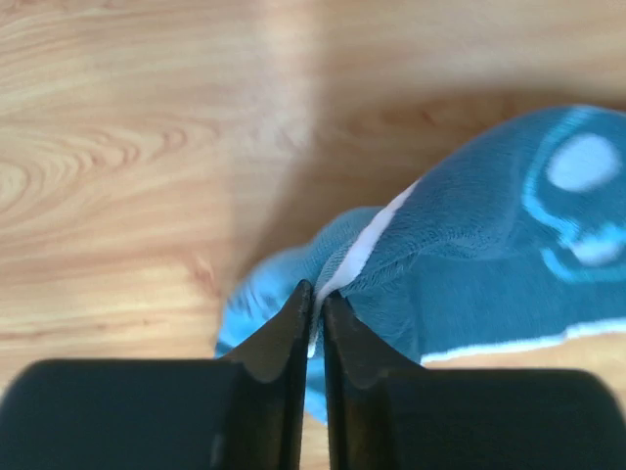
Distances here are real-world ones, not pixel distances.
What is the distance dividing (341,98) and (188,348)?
0.729 feet

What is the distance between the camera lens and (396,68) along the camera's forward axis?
0.591 feet

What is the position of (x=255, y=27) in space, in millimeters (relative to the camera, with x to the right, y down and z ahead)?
(-29, -96, 174)

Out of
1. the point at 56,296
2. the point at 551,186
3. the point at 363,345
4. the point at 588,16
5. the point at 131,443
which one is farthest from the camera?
the point at 56,296

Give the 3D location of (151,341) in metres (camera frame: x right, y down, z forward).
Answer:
(-0.132, 0.081, 0.297)

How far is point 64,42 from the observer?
0.594 ft

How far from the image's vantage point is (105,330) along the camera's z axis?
292mm

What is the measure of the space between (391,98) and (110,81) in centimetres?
14.1

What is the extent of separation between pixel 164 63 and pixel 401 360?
0.178 meters

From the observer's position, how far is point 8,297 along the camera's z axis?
0.278 m

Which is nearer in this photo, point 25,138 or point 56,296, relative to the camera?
point 25,138

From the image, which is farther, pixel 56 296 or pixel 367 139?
pixel 56 296

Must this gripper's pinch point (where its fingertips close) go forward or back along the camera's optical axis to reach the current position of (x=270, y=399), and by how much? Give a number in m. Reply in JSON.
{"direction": "back", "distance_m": 0.104}

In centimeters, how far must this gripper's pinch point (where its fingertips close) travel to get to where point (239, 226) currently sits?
10.1

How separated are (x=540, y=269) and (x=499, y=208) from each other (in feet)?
0.258

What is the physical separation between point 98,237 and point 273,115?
5.62 inches

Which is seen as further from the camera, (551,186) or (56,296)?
(56,296)

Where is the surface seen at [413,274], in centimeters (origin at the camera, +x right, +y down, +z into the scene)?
(5.8, 2.3, 23.9)

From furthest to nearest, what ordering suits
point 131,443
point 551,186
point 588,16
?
point 551,186 → point 588,16 → point 131,443

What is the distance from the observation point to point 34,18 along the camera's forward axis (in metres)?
0.176

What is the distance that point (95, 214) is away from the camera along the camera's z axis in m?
0.235

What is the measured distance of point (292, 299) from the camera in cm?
12.3

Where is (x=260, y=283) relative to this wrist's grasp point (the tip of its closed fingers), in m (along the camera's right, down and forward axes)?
(-0.035, 0.007, 0.084)

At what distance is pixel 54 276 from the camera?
26.4cm

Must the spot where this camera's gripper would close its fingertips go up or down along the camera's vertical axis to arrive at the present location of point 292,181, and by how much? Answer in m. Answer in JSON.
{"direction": "up", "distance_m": 0.052}

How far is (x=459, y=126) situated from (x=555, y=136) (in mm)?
45

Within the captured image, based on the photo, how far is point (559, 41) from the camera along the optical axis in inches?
6.72
